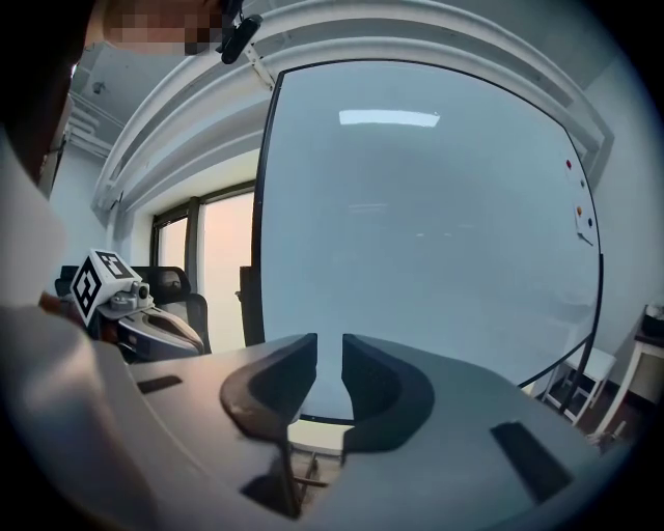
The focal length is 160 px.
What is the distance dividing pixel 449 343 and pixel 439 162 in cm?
32.1

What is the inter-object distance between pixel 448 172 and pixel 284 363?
0.345 meters

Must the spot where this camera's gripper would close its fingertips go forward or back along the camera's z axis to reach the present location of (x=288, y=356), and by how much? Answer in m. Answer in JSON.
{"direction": "back", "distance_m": 0.040}

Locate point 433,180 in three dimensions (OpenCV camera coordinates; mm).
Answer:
(174, -138, 223)

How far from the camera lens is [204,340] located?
66.4 centimetres

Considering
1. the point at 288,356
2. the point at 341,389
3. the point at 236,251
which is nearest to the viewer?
the point at 288,356

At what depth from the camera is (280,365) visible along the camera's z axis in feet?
0.197

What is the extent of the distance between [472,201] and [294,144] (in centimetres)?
34.8

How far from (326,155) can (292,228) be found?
148 mm

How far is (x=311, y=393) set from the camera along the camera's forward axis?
24.5cm

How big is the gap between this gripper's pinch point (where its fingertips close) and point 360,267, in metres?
0.149

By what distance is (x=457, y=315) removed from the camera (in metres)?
0.214

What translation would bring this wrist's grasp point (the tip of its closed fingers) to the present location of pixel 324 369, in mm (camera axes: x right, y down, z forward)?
(-6, 138, 137)

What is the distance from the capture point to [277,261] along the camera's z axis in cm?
25.9

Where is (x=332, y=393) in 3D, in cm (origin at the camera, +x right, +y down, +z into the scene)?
(0.2, 24.5, 24.0)

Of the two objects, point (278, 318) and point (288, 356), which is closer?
point (288, 356)

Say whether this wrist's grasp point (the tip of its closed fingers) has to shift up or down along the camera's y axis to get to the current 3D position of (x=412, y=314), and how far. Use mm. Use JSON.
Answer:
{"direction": "down", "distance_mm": 32}

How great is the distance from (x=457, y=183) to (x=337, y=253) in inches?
9.79

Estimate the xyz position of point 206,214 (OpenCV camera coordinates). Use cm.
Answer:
(-114.3, -43.4, 118.5)

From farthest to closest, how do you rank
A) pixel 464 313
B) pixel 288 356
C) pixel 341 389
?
pixel 341 389 → pixel 464 313 → pixel 288 356

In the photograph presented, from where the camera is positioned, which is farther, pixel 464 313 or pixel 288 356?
pixel 464 313

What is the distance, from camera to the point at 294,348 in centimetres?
7.4

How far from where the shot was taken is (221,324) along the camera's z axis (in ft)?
3.715

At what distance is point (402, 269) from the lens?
0.755 feet

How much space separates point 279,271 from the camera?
0.258m

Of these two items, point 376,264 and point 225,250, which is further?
point 225,250

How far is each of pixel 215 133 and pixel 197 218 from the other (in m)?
0.773
